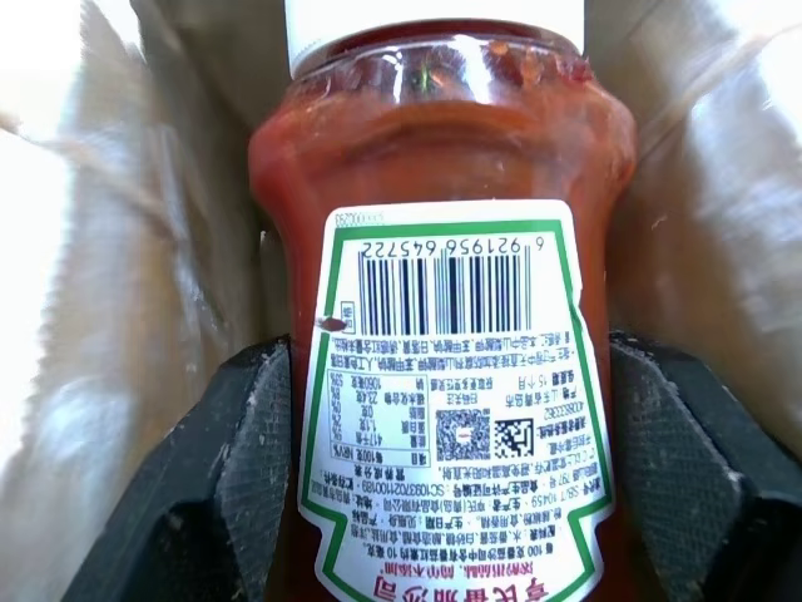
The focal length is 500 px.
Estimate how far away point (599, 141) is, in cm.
7.5
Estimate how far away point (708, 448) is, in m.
0.06
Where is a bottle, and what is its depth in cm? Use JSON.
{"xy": [444, 157], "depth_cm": 7.0}
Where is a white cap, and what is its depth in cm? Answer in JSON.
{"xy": [318, 24], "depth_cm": 7.7}
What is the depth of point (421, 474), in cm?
7.2
